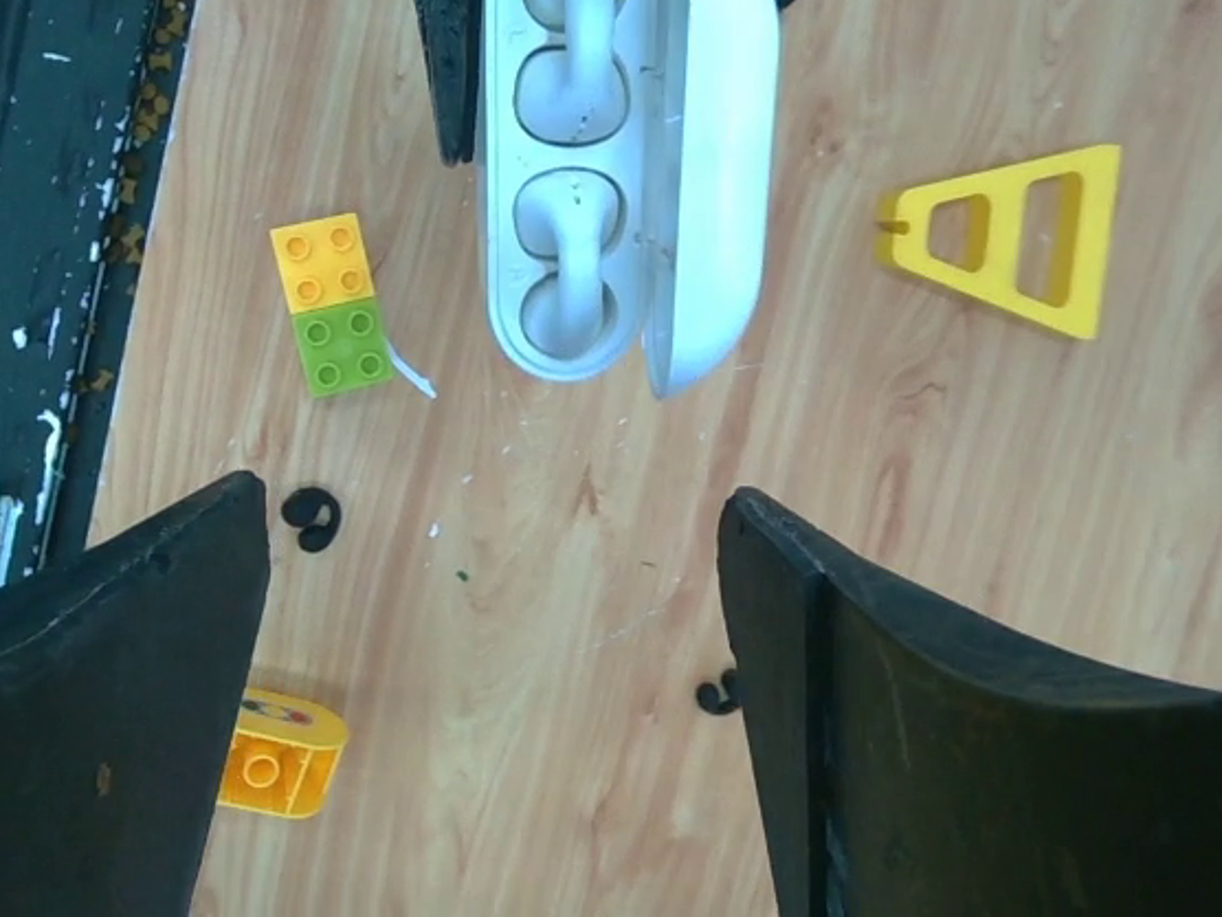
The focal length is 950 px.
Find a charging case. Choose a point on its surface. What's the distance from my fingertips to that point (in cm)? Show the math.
Where the fingertips would meet: pixel (491, 498), depth: about 14.9 cm
Charging case: pixel (684, 159), depth: about 11.7 cm
Ahead = object depth - fingertip depth = 11.7 - 14.9 = -3.2 cm
Right of the fingertips: about 2.5 cm
Down from the fingertips: about -4.6 cm
Straight-line distance = sqrt(ahead^2 + right^2 + down^2) = sqrt((-3.2)^2 + 2.5^2 + (-4.6)^2) = 6.1 cm
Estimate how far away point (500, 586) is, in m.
0.422
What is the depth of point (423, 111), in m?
0.382
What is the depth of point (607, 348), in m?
0.140
